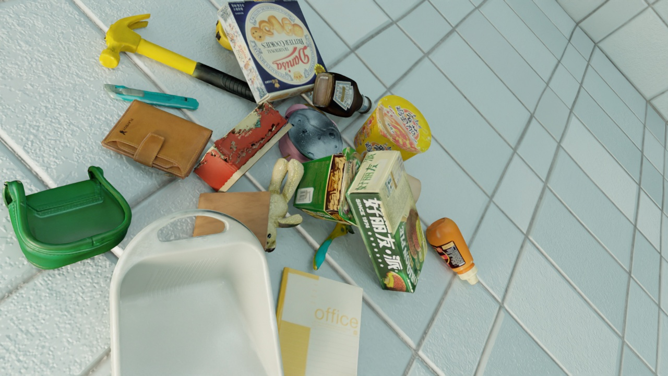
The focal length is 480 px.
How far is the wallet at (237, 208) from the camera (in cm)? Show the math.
Opposite edges: (195, 219), (268, 219)
True size across the line of sight: about 11.0 cm
Size in the image = 268 - 195 = 73 px
Depth = focal length * true size / size in the image = 480 * 11.0 / 73 = 72.3 cm
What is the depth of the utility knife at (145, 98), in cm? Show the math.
Opposite edges: (106, 90), (198, 105)
True size across the line of sight: about 15.5 cm
Size in the image = sqrt((198 - 106)^2 + (105 - 90)^2) = 93 px
Depth = focal length * true size / size in the image = 480 * 15.5 / 93 = 80.0 cm
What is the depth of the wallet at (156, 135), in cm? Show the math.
Opposite edges: (115, 123), (199, 158)
True size across the line of sight: about 14.0 cm
Size in the image = sqrt((199 - 115)^2 + (158 - 123)^2) = 91 px
Depth = focal length * true size / size in the image = 480 * 14.0 / 91 = 73.8 cm
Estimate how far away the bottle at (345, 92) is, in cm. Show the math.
Opposite edges: (312, 101), (371, 101)
True size across the line of sight: about 12.1 cm
Size in the image = 371 - 312 = 59 px
Depth = focal length * true size / size in the image = 480 * 12.1 / 59 = 98.4 cm
